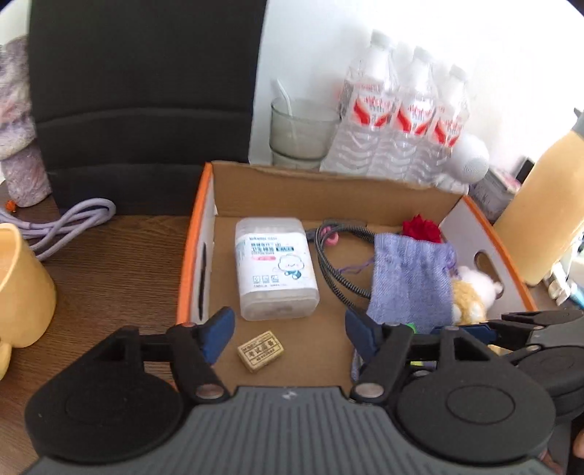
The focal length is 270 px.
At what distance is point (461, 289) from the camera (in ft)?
0.711

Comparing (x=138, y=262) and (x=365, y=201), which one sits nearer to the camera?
(x=138, y=262)

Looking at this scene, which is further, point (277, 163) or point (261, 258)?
point (277, 163)

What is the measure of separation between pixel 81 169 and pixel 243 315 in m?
0.246

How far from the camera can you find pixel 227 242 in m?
0.282

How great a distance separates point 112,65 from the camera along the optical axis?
0.546 ft

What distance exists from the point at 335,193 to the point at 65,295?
30.9 cm

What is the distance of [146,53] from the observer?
16.7 centimetres

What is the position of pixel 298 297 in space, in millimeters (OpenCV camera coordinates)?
(6, 41, 213)

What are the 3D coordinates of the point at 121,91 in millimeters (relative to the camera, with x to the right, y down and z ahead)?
(-158, -143, 188)

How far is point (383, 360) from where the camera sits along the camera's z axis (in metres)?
0.074

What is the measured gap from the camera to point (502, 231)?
1.173 feet

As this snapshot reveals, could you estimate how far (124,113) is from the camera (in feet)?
0.669

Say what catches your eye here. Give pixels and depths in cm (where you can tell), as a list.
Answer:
- glass (301, 128)
- small tan eraser (261, 351): 20.1 cm
- yellow mug (22, 285)
- purple pouch (409, 278): 24.2 cm
- plush toy (471, 292): 21.5 cm
- yellow thermos (544, 219)

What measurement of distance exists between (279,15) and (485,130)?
1.297 feet

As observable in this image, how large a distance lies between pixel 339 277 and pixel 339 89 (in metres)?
0.253

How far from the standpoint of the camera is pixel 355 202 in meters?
0.308
